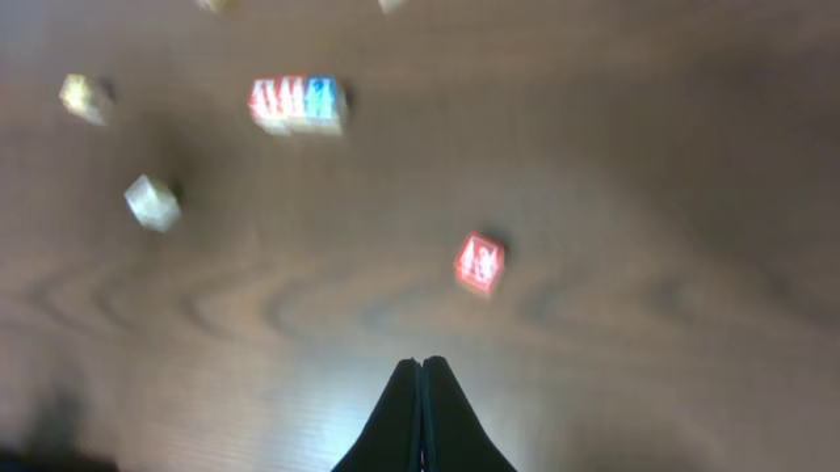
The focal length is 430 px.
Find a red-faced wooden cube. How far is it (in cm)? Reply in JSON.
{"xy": [479, 262], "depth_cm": 32.7}
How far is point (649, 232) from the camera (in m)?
0.33
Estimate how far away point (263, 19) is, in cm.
48.0
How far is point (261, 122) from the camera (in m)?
0.45
